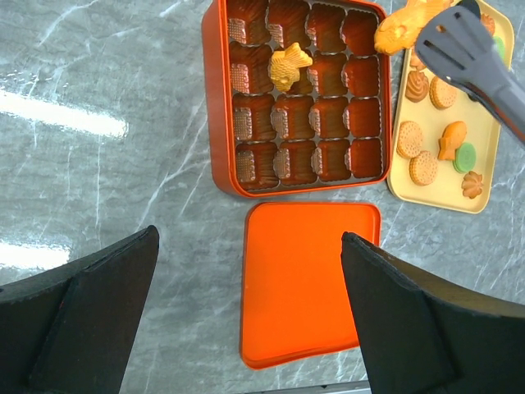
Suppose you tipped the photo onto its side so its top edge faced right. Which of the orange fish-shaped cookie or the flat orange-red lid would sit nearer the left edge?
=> the flat orange-red lid
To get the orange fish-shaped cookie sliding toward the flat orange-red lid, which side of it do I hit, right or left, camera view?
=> right
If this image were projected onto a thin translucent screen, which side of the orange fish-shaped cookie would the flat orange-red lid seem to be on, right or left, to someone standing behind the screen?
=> right
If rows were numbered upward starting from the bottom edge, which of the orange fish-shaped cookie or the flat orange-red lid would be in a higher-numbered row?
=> the orange fish-shaped cookie
